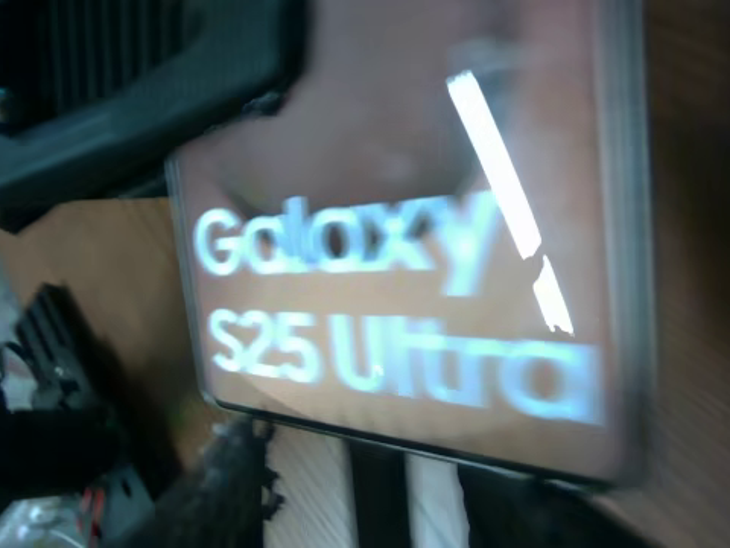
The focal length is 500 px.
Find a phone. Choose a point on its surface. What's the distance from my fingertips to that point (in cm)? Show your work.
Where the fingertips would meet: pixel (344, 453), depth ≈ 9.5 cm
Phone: pixel (415, 215), depth ≈ 6.4 cm
Forward = object depth − fingertip depth = 6.4 − 9.5 = -3.1 cm
Right of the fingertips ≈ 0.9 cm
Down from the fingertips ≈ -4.2 cm
Straight-line distance = √(forward² + right² + down²) = √((-3.1)² + 0.9² + (-4.2)²) = 5.3 cm
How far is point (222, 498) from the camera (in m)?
0.065
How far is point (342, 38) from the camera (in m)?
0.066
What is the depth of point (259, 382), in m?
0.082
